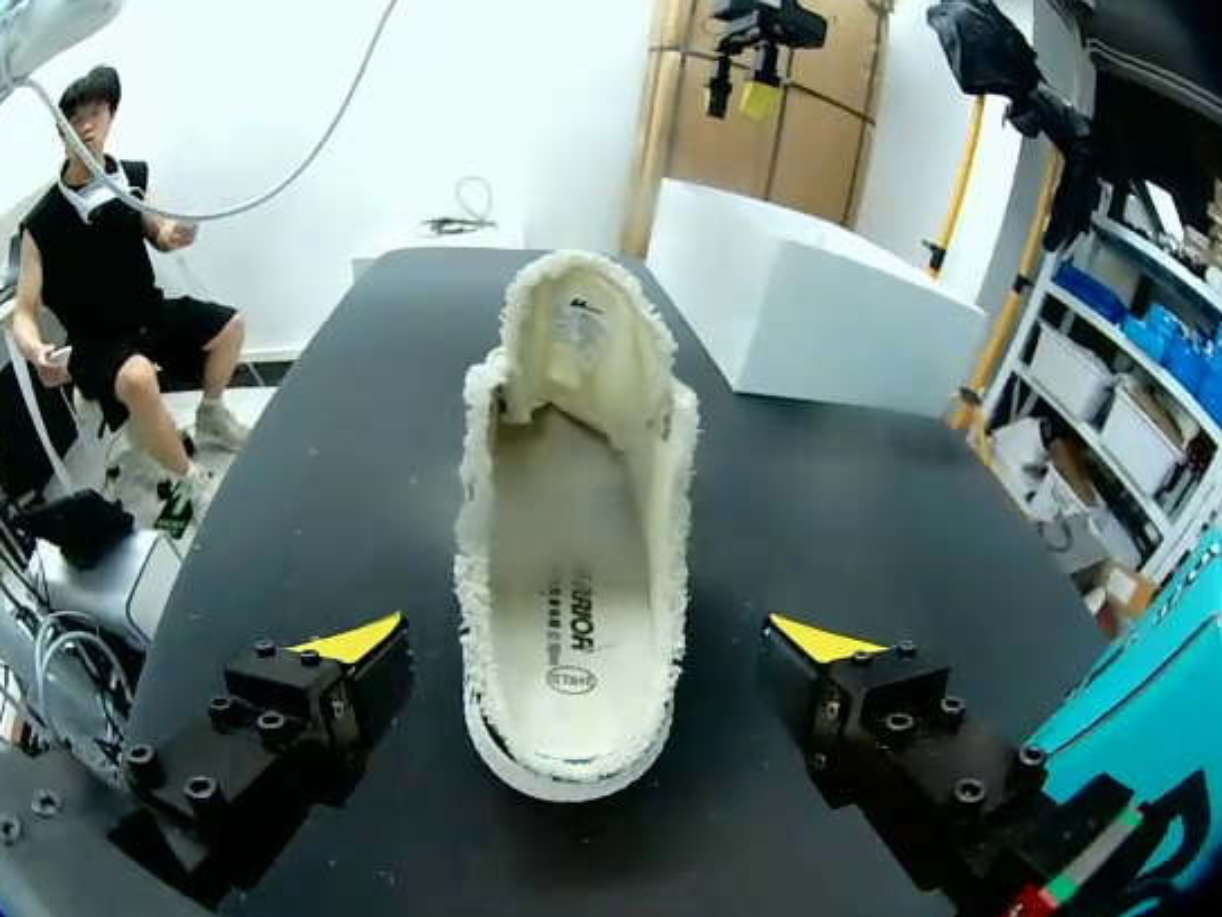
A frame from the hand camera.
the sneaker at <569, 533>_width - 0.079 m
